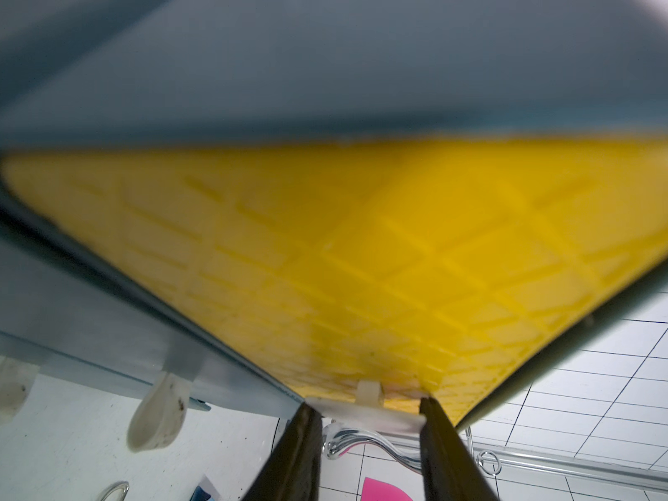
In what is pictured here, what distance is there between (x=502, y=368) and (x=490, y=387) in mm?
14

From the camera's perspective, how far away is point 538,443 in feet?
2.101

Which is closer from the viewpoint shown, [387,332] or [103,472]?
[387,332]

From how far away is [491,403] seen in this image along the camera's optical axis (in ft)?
0.270

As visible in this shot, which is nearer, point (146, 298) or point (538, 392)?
point (146, 298)

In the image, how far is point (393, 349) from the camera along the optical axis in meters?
0.069

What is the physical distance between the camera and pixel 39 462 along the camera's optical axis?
0.574 feet

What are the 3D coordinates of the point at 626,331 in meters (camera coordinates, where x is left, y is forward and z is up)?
(-0.486, 0.416, -0.126)

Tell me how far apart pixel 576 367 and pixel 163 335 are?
67.2 centimetres

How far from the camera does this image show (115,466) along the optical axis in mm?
216

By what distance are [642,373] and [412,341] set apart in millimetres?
690

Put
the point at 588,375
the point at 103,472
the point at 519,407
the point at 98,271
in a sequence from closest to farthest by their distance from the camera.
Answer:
1. the point at 98,271
2. the point at 103,472
3. the point at 588,375
4. the point at 519,407

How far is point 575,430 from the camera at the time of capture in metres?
0.576

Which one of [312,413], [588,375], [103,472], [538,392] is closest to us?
[312,413]

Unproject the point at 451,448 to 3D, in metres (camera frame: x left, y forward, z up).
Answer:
(-0.029, 0.066, -0.045)

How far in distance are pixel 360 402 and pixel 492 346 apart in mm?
45

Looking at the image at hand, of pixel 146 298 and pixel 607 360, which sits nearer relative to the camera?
pixel 146 298

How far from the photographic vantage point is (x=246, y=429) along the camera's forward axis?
0.375m

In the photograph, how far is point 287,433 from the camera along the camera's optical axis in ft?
0.245

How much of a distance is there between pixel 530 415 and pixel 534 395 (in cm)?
7.6

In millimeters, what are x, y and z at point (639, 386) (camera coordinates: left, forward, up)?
(-572, 466, -240)

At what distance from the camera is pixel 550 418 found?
0.579 metres

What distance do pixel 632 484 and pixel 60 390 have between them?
3.432 ft
